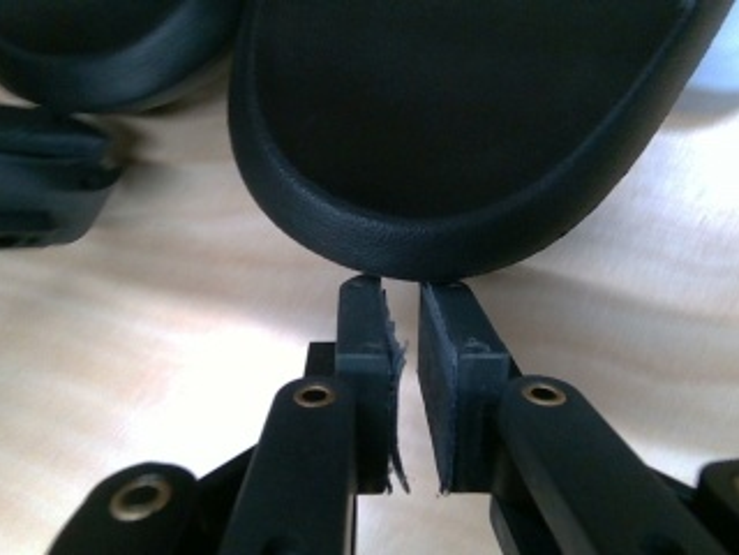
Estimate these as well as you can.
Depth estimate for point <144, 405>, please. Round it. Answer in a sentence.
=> Point <144, 405> lies at roughly 6 inches from the camera.
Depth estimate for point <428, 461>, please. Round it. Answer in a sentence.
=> Point <428, 461> lies at roughly 5 inches from the camera.
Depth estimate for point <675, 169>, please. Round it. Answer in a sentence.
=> Point <675, 169> lies at roughly 5 inches from the camera.
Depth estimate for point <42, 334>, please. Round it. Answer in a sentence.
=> Point <42, 334> lies at roughly 6 inches from the camera.
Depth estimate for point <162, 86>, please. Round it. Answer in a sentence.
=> Point <162, 86> lies at roughly 5 inches from the camera.
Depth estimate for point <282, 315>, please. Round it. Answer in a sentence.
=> Point <282, 315> lies at roughly 5 inches from the camera.
